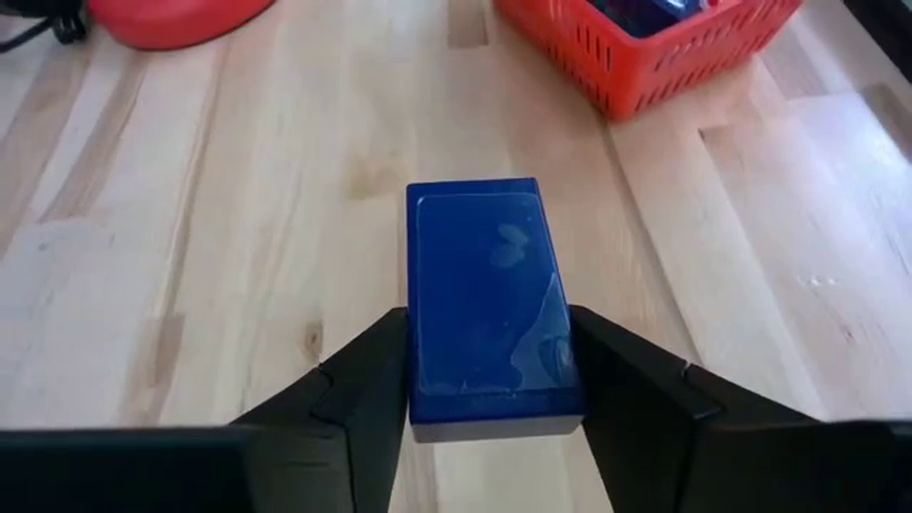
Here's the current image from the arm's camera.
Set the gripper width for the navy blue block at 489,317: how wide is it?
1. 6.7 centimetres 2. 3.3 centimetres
2

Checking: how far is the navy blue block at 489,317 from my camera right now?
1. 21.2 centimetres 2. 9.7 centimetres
2

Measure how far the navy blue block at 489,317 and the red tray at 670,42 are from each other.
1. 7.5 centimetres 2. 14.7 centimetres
2

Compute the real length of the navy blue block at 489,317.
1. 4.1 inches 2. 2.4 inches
2

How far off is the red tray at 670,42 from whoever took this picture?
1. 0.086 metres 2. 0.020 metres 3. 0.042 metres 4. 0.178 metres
4

